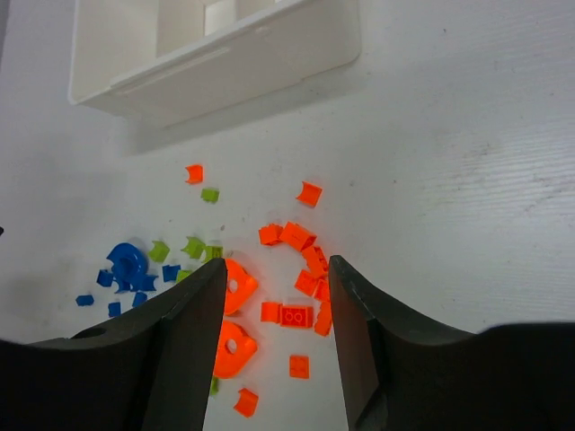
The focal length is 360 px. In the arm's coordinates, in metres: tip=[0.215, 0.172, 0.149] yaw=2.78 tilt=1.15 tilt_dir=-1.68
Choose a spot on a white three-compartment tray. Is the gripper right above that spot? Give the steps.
White three-compartment tray: pixel (216, 72)
Where the gripper would land: (371, 276)
Gap right in the picture: about -0.095 m
Gap up in the picture: about 0.162 m
Picture right, in the arm's axes = (cos(yaw), sin(yaw)) = (cos(2.78), sin(2.78)) = (-0.935, 0.354)
Picture up, in the arm's axes = (-sin(yaw), cos(yaw)) = (-0.354, -0.935)
Move = gap right * picture right + gap up * picture up = -0.095 * (-0.935, 0.354) + 0.162 * (-0.354, -0.935) = (0.031, -0.185) m
New position = tip + move = (0.215, 0.172) + (0.031, -0.185) = (0.246, -0.013) m
Distance to move = sqrt(0.031^2 + (-0.185)^2) = 0.188 m
Lined up (within 0.02 m)? 0.188 >= 0.02, so no
